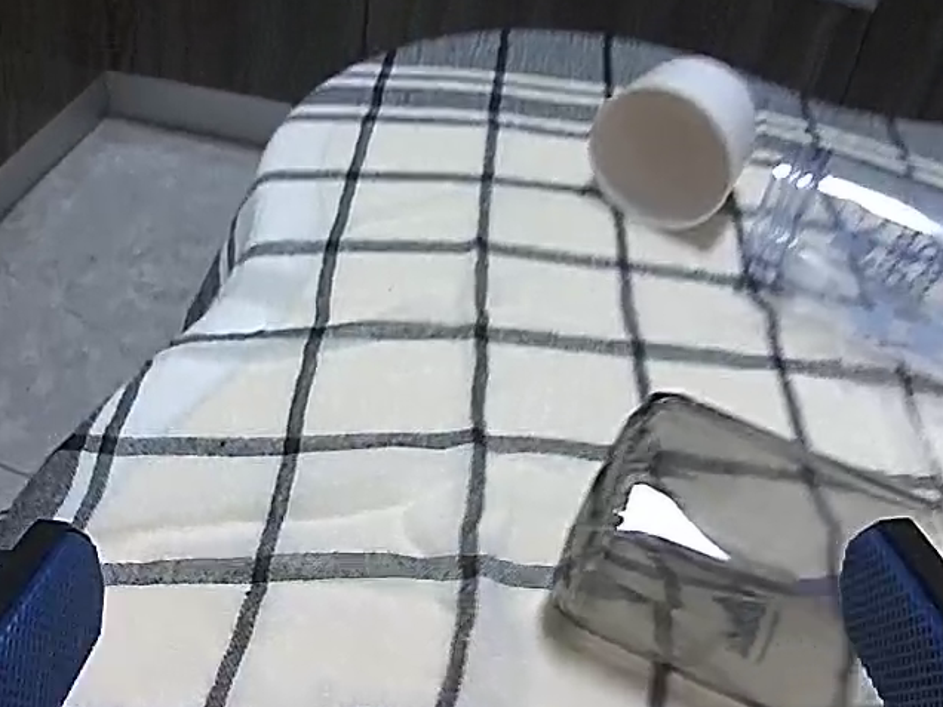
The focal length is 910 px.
To centre the white cup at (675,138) in the frame, would a left or right pan of the camera help?
Answer:
right
To reach the white cup from the image centre, should the gripper move away from or towards the image's left edge?
Answer:
away from
